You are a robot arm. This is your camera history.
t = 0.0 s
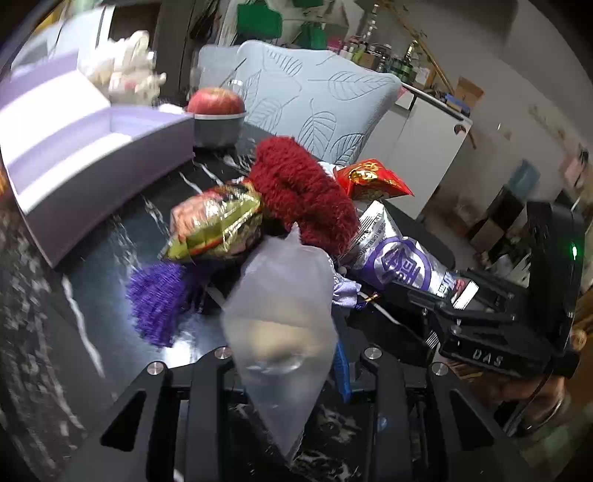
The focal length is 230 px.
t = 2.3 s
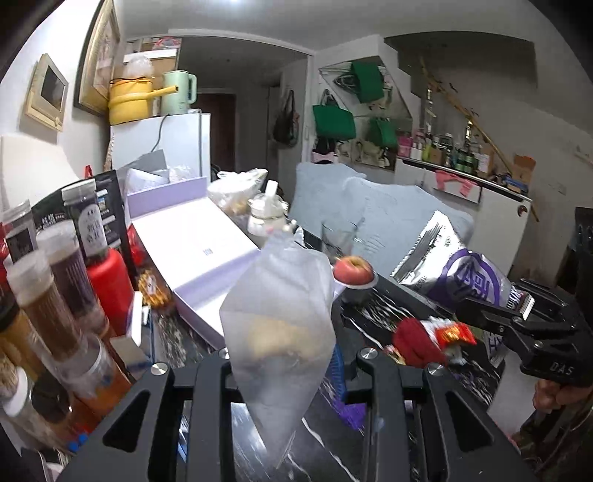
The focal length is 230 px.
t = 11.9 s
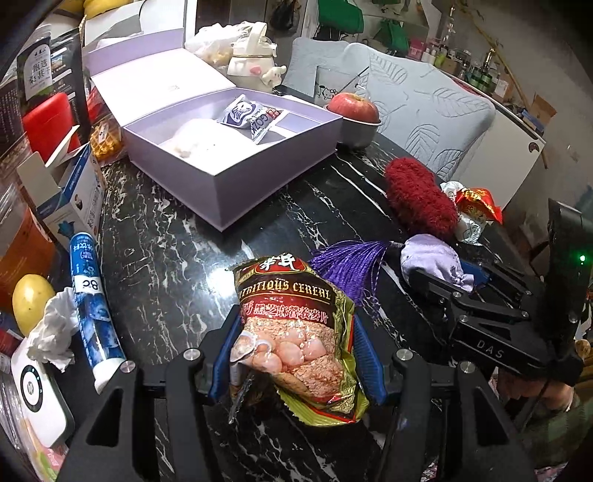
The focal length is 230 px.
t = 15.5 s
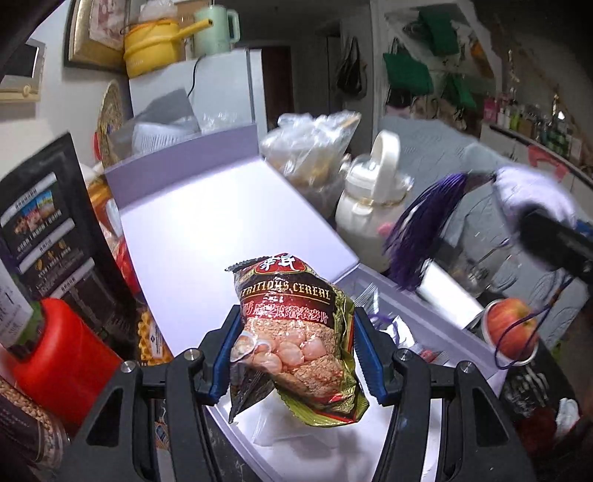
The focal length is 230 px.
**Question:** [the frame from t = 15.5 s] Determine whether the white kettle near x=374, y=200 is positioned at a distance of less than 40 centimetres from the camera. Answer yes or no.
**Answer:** Yes

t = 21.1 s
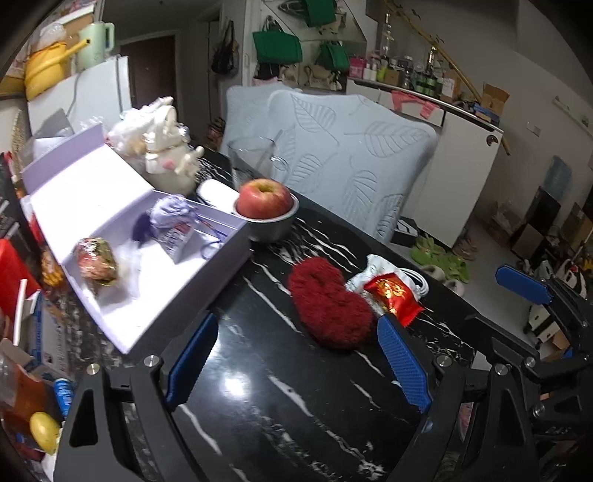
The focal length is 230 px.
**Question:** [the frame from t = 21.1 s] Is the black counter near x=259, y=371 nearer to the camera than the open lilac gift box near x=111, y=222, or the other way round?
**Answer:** The black counter

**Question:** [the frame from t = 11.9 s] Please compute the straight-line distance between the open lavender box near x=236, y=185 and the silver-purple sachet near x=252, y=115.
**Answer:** 17 centimetres

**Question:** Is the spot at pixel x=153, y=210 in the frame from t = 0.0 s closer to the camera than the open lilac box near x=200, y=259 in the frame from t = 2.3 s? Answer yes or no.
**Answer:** Yes

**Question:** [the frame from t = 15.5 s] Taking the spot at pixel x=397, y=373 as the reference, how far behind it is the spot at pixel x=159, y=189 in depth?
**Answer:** 18 centimetres

